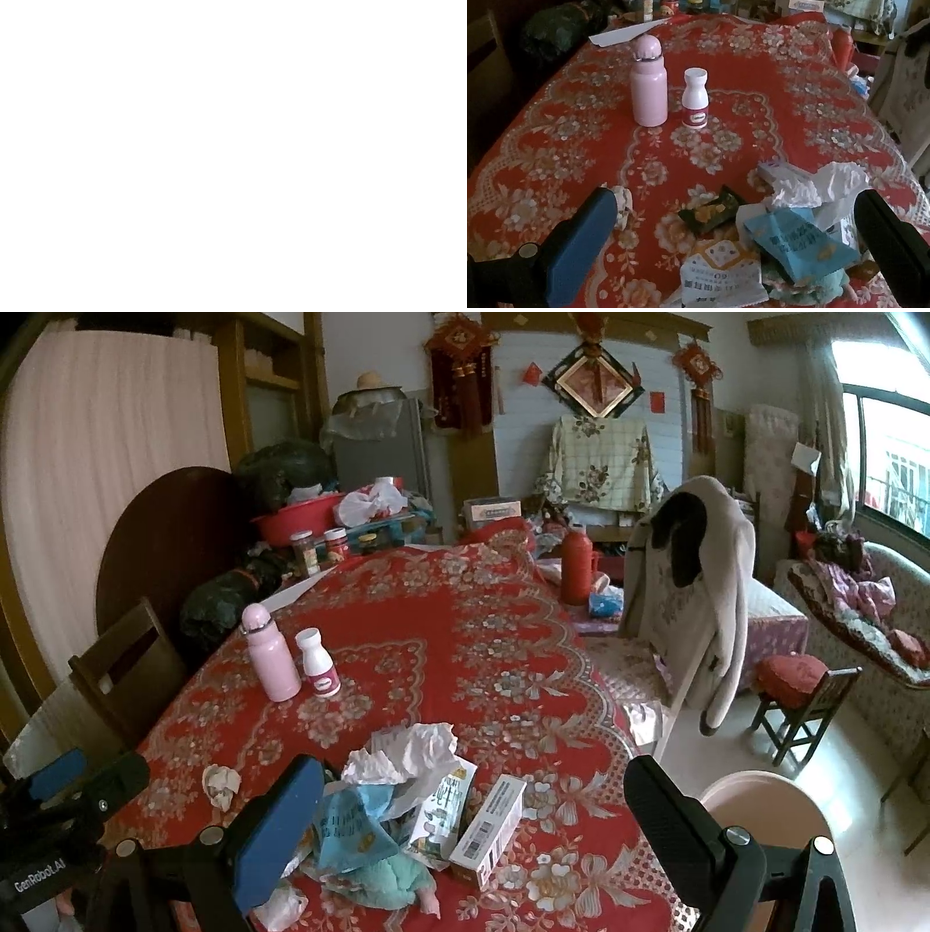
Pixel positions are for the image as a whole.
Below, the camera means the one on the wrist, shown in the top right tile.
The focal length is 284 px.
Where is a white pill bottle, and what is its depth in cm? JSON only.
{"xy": [696, 98], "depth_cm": 50.1}
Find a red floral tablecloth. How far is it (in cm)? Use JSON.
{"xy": [740, 72], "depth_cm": 76.2}
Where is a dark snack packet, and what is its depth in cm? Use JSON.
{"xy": [710, 213], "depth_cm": 35.0}
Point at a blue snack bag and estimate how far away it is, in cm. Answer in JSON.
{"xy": [797, 242], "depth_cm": 28.1}
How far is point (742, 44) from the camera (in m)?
0.902
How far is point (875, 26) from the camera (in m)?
2.857
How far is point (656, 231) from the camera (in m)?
0.340
